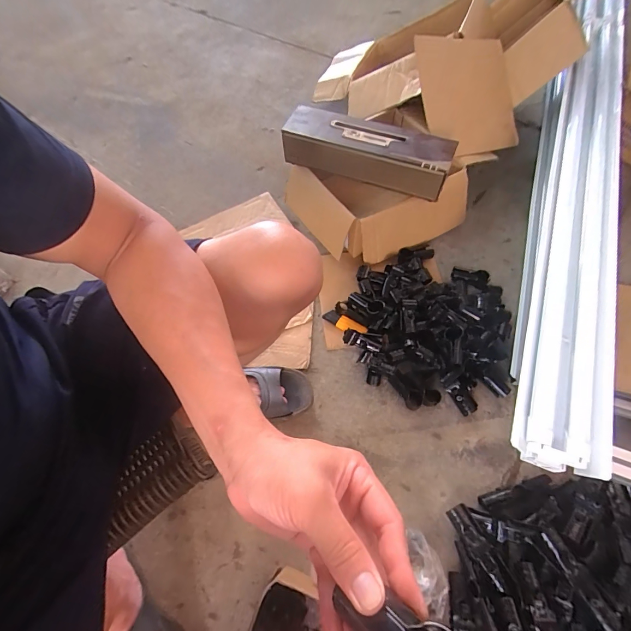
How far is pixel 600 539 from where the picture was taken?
60.7cm

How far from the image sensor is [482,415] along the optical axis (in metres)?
0.693

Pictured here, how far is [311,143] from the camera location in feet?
2.607

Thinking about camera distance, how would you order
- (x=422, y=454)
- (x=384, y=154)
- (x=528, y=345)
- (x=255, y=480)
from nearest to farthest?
(x=255, y=480), (x=528, y=345), (x=422, y=454), (x=384, y=154)

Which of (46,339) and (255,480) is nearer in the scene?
(255,480)

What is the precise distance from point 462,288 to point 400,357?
0.762ft

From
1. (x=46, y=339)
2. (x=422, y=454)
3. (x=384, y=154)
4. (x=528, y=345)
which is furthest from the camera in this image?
(x=384, y=154)

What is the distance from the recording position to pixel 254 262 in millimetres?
370

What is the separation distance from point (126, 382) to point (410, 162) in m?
0.676

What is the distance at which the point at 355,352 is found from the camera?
756 millimetres

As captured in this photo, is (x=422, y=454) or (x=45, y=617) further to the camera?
(x=422, y=454)

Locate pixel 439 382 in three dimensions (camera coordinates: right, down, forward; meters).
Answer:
(0.261, 0.140, 0.716)

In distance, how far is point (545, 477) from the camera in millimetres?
621

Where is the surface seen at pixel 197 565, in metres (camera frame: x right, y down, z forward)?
(-0.205, 0.433, 0.591)

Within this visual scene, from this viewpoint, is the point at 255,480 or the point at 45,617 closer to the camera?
the point at 255,480

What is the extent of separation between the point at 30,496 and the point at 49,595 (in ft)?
0.315

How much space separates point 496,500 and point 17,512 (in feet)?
2.245

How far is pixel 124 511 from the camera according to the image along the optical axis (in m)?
0.449

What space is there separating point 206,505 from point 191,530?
45 mm

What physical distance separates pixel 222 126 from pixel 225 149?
0.133 metres

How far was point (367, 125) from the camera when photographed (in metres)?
0.790

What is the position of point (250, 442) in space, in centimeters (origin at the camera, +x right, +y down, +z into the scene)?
(-4.8, 9.3, 24.9)

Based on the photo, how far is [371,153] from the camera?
0.761 m
